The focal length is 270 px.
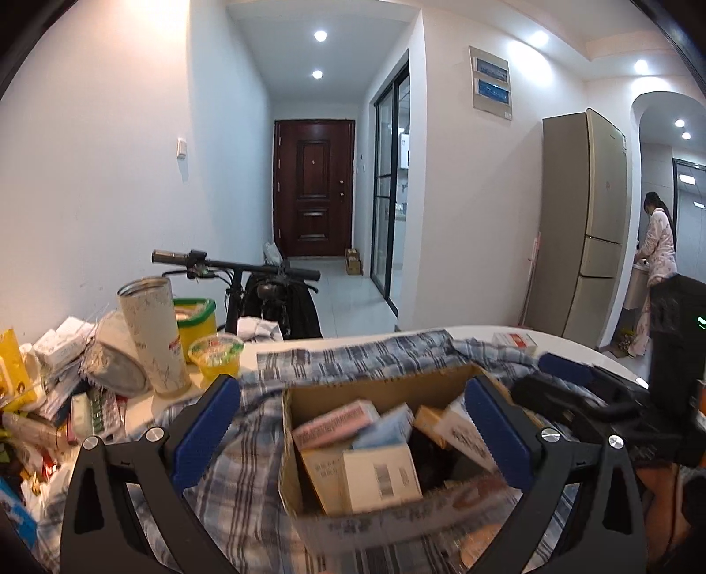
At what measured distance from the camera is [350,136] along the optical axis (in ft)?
11.68

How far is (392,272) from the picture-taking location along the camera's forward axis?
2.71 meters

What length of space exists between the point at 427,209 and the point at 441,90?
77.3 cm

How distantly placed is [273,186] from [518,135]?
333.7cm

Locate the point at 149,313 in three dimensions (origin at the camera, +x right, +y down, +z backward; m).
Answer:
(-0.254, 0.018, -0.270)

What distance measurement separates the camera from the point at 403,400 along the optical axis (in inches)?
10.51

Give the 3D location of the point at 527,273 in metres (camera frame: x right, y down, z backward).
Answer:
(1.268, -0.178, -1.668)

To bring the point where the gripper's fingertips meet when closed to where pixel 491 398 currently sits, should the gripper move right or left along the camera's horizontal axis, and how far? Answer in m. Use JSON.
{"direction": "right", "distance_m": 0.052}

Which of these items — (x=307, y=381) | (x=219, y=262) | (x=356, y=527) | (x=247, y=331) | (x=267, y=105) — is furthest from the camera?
(x=267, y=105)

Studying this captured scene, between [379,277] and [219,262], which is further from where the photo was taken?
[379,277]

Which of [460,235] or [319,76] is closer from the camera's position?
[460,235]

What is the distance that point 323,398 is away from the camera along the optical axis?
247mm

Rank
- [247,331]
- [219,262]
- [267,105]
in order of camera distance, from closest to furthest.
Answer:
[219,262], [247,331], [267,105]

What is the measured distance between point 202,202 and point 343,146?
9.737 feet

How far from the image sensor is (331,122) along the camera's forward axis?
11.301 ft

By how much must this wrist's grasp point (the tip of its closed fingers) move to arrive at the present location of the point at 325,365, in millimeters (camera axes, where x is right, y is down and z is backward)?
(-44, 75, -302)

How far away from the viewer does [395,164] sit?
2.25 meters

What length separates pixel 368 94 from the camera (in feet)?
8.78

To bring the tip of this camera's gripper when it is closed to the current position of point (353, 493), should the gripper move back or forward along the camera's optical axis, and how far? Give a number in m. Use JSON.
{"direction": "forward", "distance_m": 0.019}

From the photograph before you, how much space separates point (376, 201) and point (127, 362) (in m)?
3.02

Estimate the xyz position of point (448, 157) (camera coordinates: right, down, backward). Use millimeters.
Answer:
(556, -817, -1351)

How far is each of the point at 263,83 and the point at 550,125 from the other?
2920 mm

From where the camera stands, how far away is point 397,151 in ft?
7.21

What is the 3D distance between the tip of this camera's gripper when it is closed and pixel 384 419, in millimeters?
122

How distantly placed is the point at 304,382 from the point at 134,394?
11.07 inches

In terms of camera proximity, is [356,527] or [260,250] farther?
[260,250]

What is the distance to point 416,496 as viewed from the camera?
0.15 m
